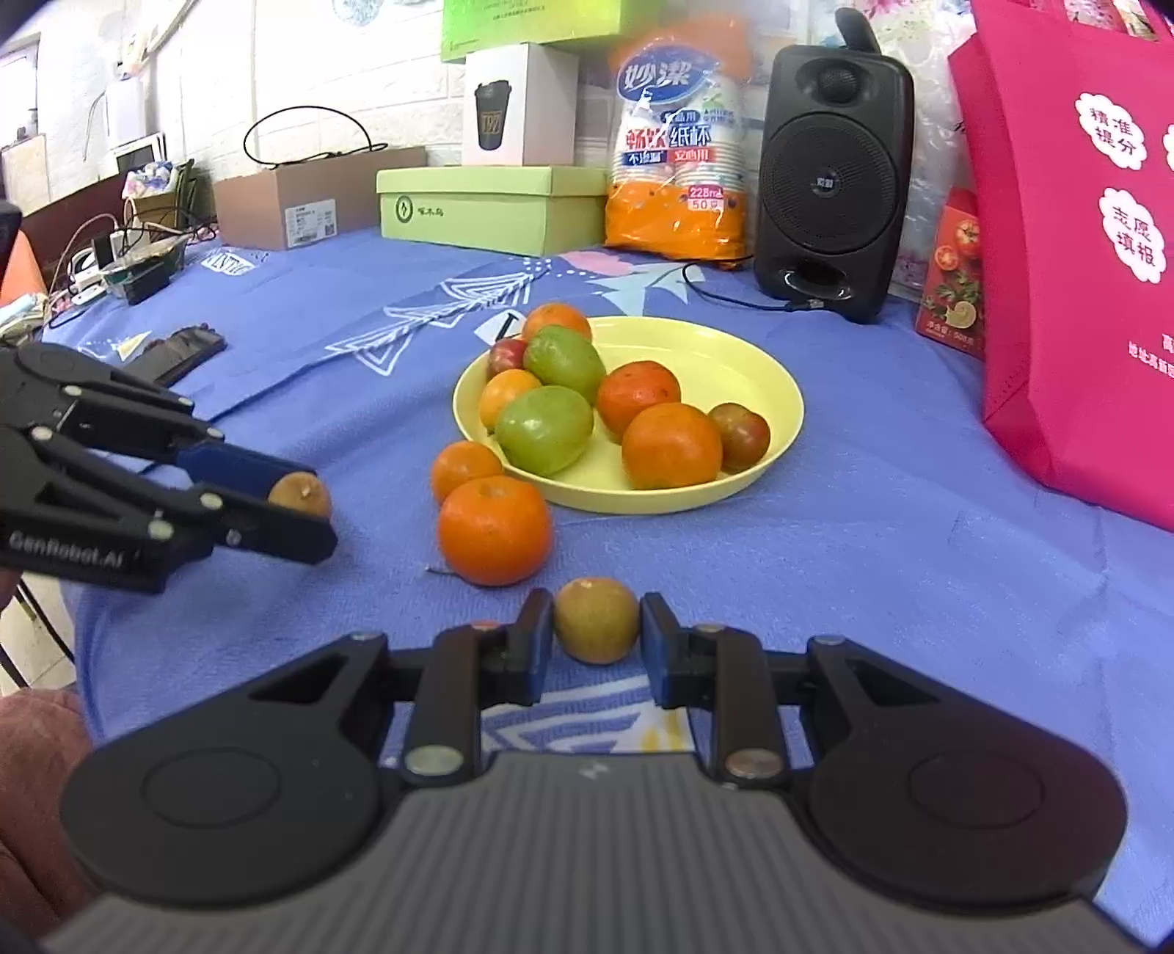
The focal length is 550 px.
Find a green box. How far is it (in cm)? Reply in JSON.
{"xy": [523, 210], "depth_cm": 50.7}
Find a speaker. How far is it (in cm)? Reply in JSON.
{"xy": [837, 140], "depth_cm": 34.7}
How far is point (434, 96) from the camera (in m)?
0.712
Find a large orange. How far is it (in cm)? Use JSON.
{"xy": [495, 528], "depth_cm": 17.3}
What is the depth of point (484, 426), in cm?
27.1
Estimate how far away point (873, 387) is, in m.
0.322
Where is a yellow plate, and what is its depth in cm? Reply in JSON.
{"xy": [715, 365], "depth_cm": 33.4}
